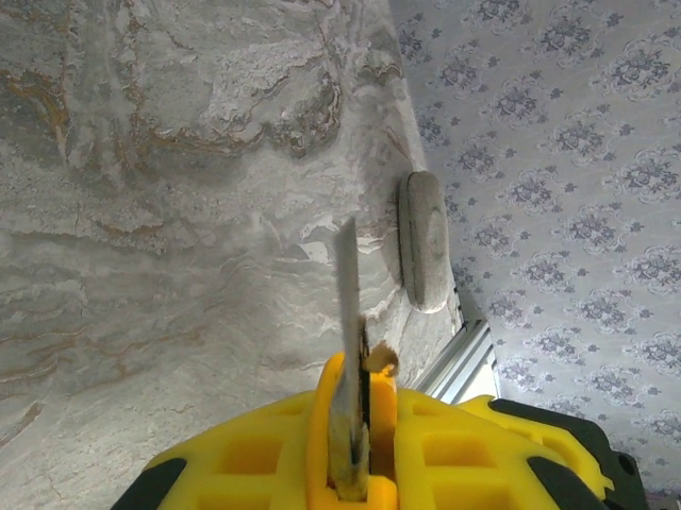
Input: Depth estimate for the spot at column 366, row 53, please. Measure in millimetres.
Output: Roughly 450 millimetres from the viewpoint.
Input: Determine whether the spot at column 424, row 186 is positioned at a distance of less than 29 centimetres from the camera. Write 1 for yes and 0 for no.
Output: 0
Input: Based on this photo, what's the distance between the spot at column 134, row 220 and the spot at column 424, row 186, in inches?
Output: Straight line: 12.3 inches.
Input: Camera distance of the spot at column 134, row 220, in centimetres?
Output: Approximately 26.3 centimetres.
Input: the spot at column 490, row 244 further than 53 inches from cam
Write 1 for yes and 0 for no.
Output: 0
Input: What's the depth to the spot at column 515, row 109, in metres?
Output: 0.524 metres, roughly.
